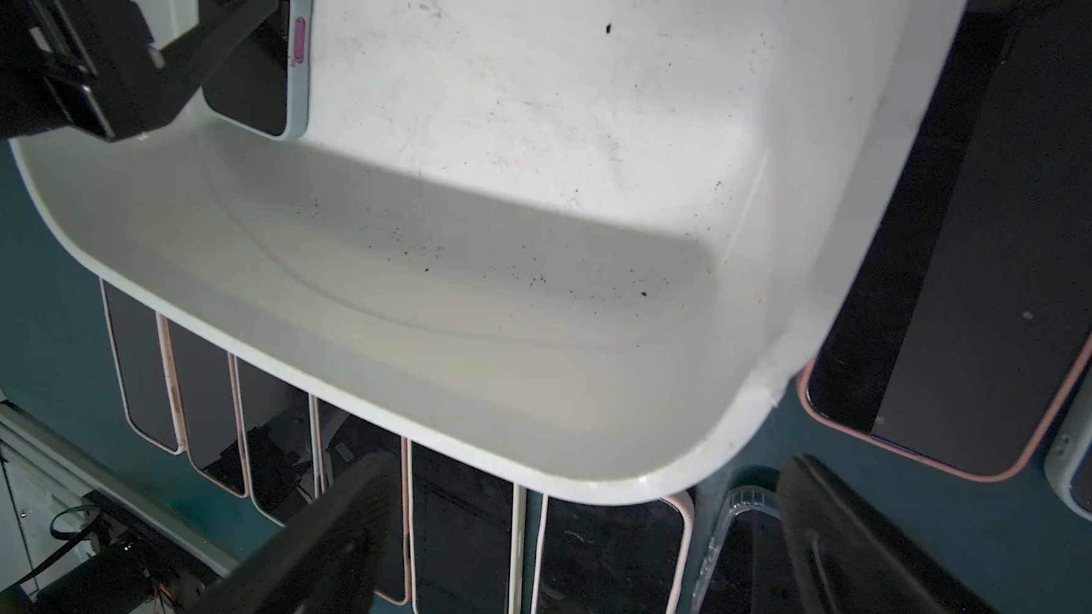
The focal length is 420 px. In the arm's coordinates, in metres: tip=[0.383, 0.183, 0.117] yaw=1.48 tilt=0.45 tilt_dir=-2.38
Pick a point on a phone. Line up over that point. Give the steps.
Phone: at (609, 569)
Going straight down, the gripper lands at: (653, 337)
Offset right in the image ~ -0.022 m
Offset up in the image ~ -0.127 m
Image right, in the arm's axes = (cos(yaw), sin(yaw)) = (cos(1.48), sin(1.48)) = (0.091, 0.996)
Image up, in the arm's axes = (-sin(yaw), cos(yaw)) = (-0.996, 0.091)
Move = offset right * image right + offset up * image up = -0.022 * (0.091, 0.996) + (-0.127) * (-0.996, 0.091) = (0.124, -0.033) m
New position = tip + move = (0.383, 0.183) + (0.124, -0.033) = (0.507, 0.150) m
Distance to move = sqrt(0.124**2 + (-0.033)**2) = 0.128 m
Lined up before the move (within 0.02 m)? 0.128 >= 0.02, so no
